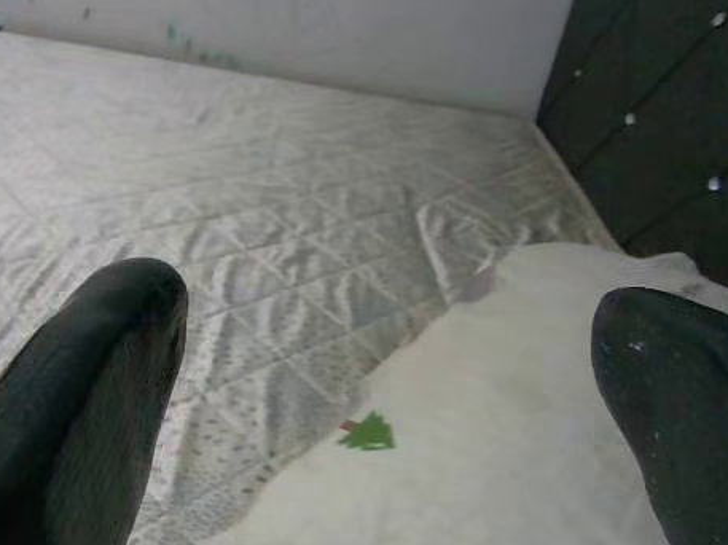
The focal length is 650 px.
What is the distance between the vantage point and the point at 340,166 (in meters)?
1.102

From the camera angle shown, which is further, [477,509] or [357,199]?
[357,199]

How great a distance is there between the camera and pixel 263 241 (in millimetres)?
860

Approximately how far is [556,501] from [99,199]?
714mm

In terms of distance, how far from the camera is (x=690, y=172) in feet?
2.890

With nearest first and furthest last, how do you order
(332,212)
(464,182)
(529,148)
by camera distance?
1. (332,212)
2. (464,182)
3. (529,148)

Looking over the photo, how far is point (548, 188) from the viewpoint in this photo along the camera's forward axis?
46.42 inches

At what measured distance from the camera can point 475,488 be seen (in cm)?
40.1

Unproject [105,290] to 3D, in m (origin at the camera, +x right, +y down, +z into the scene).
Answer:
(-0.033, 0.002, 0.083)

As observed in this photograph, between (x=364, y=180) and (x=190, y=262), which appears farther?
(x=364, y=180)

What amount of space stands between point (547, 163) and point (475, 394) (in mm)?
902

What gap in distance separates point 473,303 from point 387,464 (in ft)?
0.700

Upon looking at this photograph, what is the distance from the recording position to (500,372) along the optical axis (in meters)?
0.485

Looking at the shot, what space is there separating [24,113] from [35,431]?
1152 millimetres

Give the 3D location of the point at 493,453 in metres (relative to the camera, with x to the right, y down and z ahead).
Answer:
(0.083, 0.116, 0.421)

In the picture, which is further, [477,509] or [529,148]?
[529,148]

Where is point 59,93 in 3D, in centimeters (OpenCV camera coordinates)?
(-54.8, -32.3, 114.6)

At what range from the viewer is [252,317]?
725mm

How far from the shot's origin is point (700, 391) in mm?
77

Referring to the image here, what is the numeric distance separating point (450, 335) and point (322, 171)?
0.586 metres

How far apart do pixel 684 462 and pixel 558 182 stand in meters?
1.186

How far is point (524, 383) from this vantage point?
1.552 feet

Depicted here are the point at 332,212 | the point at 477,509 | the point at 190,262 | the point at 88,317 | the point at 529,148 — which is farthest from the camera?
the point at 529,148
